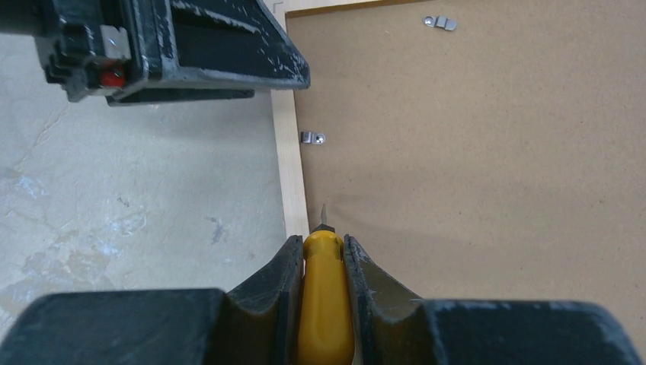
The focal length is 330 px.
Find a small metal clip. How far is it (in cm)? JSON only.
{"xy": [313, 138], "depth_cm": 22.5}
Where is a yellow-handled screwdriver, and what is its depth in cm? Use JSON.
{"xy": [324, 304], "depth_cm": 9.8}
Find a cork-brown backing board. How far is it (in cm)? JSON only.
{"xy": [472, 152], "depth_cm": 22.4}
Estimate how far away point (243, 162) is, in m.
0.233
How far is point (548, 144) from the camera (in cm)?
22.4
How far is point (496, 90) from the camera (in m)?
0.227
